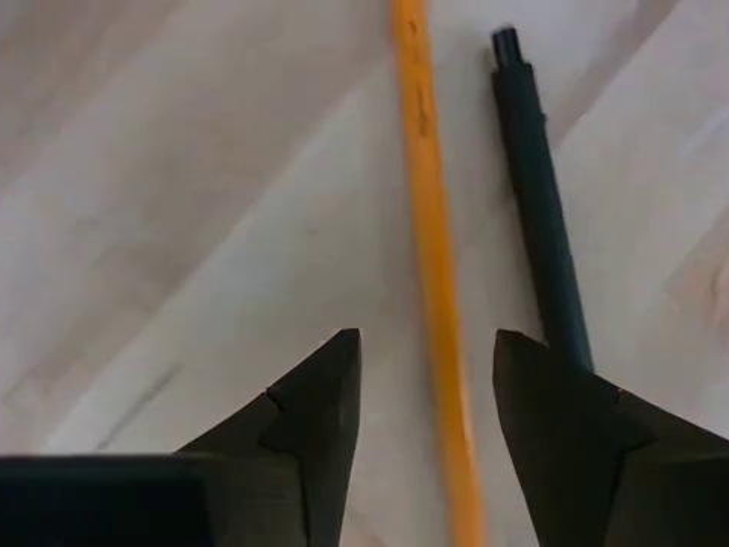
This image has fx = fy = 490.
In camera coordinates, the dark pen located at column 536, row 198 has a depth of 113 millimetres.
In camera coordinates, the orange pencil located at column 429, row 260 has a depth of 116 millimetres.
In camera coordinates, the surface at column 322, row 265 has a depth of 117 millimetres.
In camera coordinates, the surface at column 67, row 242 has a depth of 115 millimetres.
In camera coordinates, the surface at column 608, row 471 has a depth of 62 millimetres.
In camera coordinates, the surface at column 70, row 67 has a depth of 115 millimetres.
